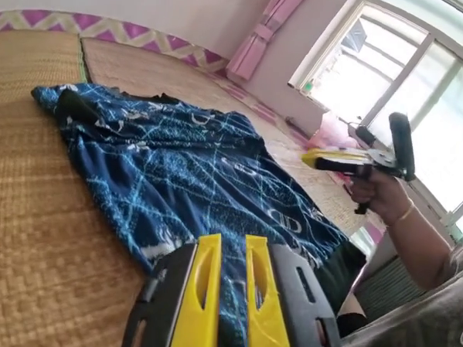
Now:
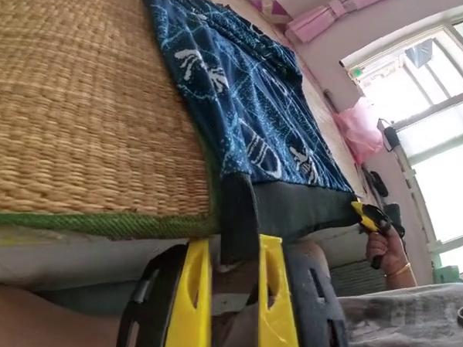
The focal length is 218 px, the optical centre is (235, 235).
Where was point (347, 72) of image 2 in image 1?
[299, 90]
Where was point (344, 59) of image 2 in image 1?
[291, 79]
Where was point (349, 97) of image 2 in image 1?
[312, 116]
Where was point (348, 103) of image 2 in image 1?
[313, 123]
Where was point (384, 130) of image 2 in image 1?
[356, 133]
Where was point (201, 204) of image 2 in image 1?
out of view
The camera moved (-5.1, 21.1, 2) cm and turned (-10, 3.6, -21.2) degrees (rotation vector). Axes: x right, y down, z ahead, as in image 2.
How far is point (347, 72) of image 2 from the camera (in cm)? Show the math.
Same point in image 1: (299, 90)
Lens distortion: too large to triangulate
Depth by eye ≈ 192.7 cm
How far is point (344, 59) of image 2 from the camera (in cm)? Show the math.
Same point in image 1: (291, 79)
Lens distortion: too large to triangulate
Depth by eye ≈ 190.9 cm
